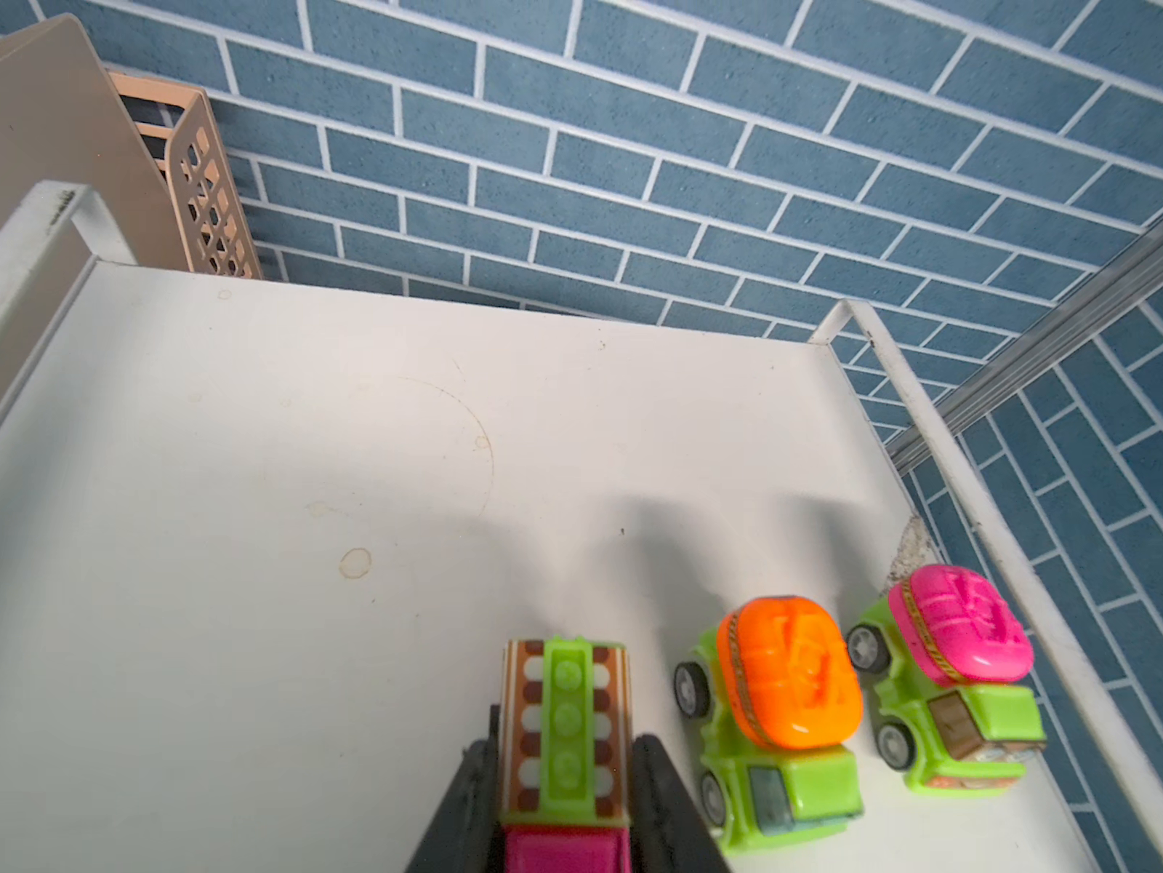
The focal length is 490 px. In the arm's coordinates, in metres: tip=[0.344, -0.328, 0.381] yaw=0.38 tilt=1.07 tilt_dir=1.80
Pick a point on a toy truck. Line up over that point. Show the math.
Toy truck: at (568, 701)
Going straight down, the gripper lands at: (564, 745)
Error right in the image ≈ -0.005 m
Error up in the image ≈ 0.004 m
Image right, in the arm's axes = (cos(yaw), sin(yaw)) = (cos(0.38), sin(0.38)) = (0.929, 0.371)
Image up, in the arm's axes = (-sin(yaw), cos(yaw)) = (-0.371, 0.929)
Move = error right × image right + error up × image up = -0.005 × (0.929, 0.371) + 0.004 × (-0.371, 0.929) = (-0.006, 0.002) m
New position = tip + move = (0.344, -0.328) + (-0.006, 0.002) = (0.338, -0.326) m
Length of the move = √((-0.006)² + 0.002²) = 0.006 m
Lined up before moving (within 0.02 m)? 0.006 < 0.02, so yes
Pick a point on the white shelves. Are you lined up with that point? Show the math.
White shelves: at (259, 529)
Going straight down, the gripper lands at: (564, 745)
Error right in the image ≈ -0.076 m
Error up in the image ≈ 0.050 m
Image right, in the arm's axes = (cos(yaw), sin(yaw)) = (cos(0.38), sin(0.38)) = (0.929, 0.371)
Image up, in the arm's axes = (-sin(yaw), cos(yaw)) = (-0.371, 0.929)
Move = error right × image right + error up × image up = -0.076 × (0.929, 0.371) + 0.050 × (-0.371, 0.929) = (-0.089, 0.018) m
New position = tip + move = (0.344, -0.328) + (-0.089, 0.018) = (0.255, -0.310) m
Length of the move = √((-0.089)² + 0.018²) = 0.091 m
Lined up (within 0.02 m)? 0.091 ≥ 0.02, so no
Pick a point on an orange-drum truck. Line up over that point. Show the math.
Orange-drum truck: at (785, 674)
Going straight down, the gripper lands at: (564, 745)
Error right in the image ≈ 0.045 m
Error up in the image ≈ 0.012 m
Image right, in the arm's axes = (cos(yaw), sin(yaw)) = (cos(0.38), sin(0.38)) = (0.929, 0.371)
Image up, in the arm's axes = (-sin(yaw), cos(yaw)) = (-0.371, 0.929)
Move = error right × image right + error up × image up = 0.045 × (0.929, 0.371) + 0.012 × (-0.371, 0.929) = (0.037, 0.028) m
New position = tip + move = (0.344, -0.328) + (0.037, 0.028) = (0.381, -0.300) m
Length of the move = √(0.037² + 0.028²) = 0.046 m
Lined up before moving (within 0.02 m)? 0.046 ≥ 0.02, so no
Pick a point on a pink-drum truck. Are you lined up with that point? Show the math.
Pink-drum truck: at (960, 634)
Going straight down, the gripper lands at: (564, 745)
Error right in the image ≈ 0.102 m
Error up in the image ≈ 0.025 m
Image right, in the arm's axes = (cos(yaw), sin(yaw)) = (cos(0.38), sin(0.38)) = (0.929, 0.371)
Image up, in the arm's axes = (-sin(yaw), cos(yaw)) = (-0.371, 0.929)
Move = error right × image right + error up × image up = 0.102 × (0.929, 0.371) + 0.025 × (-0.371, 0.929) = (0.085, 0.061) m
New position = tip + move = (0.344, -0.328) + (0.085, 0.061) = (0.429, -0.267) m
Length of the move = √(0.085² + 0.061²) = 0.105 m
Lined up (within 0.02 m)? 0.105 ≥ 0.02, so no
